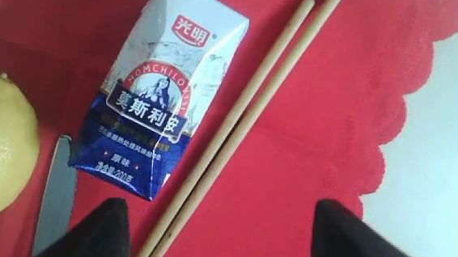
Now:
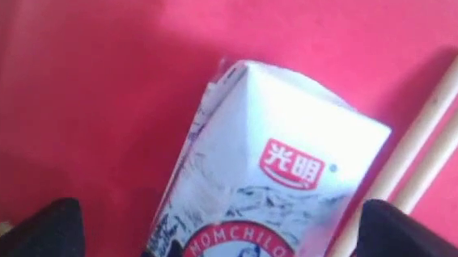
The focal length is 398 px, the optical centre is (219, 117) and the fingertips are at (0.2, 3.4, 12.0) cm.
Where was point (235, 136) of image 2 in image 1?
[159, 12]
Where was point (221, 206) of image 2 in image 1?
[149, 53]
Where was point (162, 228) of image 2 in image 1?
[111, 74]
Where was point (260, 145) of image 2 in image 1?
[173, 18]
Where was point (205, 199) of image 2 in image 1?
[139, 51]
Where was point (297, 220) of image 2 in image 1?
[192, 64]
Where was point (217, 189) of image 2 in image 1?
[147, 44]
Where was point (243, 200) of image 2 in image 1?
[161, 49]
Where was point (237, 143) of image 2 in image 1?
[160, 16]
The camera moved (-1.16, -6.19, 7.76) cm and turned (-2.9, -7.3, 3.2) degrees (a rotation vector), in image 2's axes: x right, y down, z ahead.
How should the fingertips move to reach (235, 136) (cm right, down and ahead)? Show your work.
Same point in image 1: (159, 12)
Lens distortion: small
Without the rotation = (159, 12) rotated by (2.9, 7.3, -3.2) degrees = (203, -6)
Parallax in y = -6 − 136 = -142 px
Pixels from centre = -6 − 117 = -123 px
Depth = (focal length × move down − pixels from centre × move ahead) / parallax = (398 × (-6.19) − (-123) × 7.76) / (-142) = (-2463.62 − (-954.48)) / (-142) = -1509.14 / (-142) = 10.6 cm
Right of the camera = (x − centre x) × depth / focal length = (235 − 219) × 10.6 / 398 = 0.4 cm
Down from the camera = (y − centre y) × depth / focal length = (136 − 117) × 10.6 / 398 = 0.5 cm
Offset = (right, down, depth) − fingertips = (0.4, 0.5, 10.6) − (0.2, 3.4, 12.0) = (0.2, -2.9, -1.4) cm
Would closing now pinch that exact spot? no
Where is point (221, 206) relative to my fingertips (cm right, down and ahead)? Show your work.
Same point in image 1: (149, 53)
Lens distortion: small
Without the rotation = (149, 53) rotated by (2.9, 7.3, -3.2) degrees = (196, 36)
Parallax in y = 36 − 206 = -170 px
Pixels from centre = 36 − 117 = -81 px
Depth = (focal length × move down − pixels from centre × move ahead) / parallax = (398 × (-6.19) − (-81) × 7.76) / (-170) = (-2463.62 − (-628.56)) / (-170) = -1835.06 / (-170) = 10.8 cm
Right of the camera = (x − centre x) × depth / focal length = (221 − 219) × 10.8 / 398 = 0.1 cm
Down from the camera = (y − centre y) × depth / focal length = (206 − 117) × 10.8 / 398 = 2.4 cm
Offset = (right, down, depth) − fingertips = (0.1, 2.4, 10.8) − (0.2, 3.4, 12.0) = (-0.1, -1.0, -1.2) cm
Would closing now pinch that exact spot? maybe
